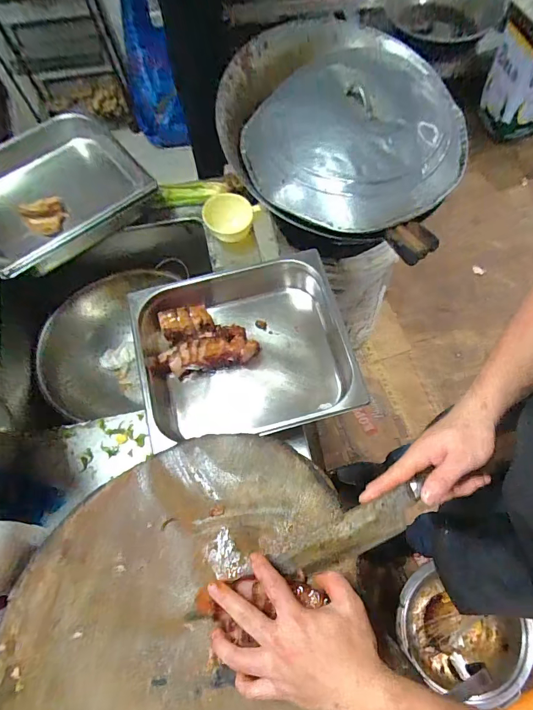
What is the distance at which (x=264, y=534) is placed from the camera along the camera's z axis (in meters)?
0.390

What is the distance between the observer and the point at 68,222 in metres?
0.903

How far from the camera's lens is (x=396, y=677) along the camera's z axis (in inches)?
9.59

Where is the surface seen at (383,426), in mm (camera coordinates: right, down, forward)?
(446, 278, 1354)

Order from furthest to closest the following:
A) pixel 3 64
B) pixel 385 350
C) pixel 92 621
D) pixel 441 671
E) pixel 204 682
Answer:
pixel 3 64 → pixel 385 350 → pixel 441 671 → pixel 92 621 → pixel 204 682

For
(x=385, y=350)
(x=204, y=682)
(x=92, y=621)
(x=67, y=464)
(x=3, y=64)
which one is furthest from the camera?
(x=3, y=64)

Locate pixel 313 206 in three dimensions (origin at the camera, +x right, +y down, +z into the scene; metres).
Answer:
(0.115, -0.292, 0.902)

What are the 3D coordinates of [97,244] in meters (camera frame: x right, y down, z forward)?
(-0.325, -0.197, 0.918)

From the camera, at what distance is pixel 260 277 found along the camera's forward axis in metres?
0.773

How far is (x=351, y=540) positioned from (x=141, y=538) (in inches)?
8.98

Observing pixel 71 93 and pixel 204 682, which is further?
pixel 71 93

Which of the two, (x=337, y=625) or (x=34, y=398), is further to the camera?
(x=34, y=398)

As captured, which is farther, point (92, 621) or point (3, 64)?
point (3, 64)

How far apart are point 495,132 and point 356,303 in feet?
4.813

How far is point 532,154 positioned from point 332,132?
1817 millimetres

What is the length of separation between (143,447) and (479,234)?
1803 millimetres

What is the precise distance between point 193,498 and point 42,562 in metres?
0.167

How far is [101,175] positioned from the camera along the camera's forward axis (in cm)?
95.0

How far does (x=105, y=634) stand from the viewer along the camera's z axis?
35.9 cm

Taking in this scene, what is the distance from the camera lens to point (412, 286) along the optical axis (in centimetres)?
167.1

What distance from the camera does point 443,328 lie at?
1.571 m

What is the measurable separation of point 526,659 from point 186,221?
4.535ft

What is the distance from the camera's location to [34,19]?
2.231 meters
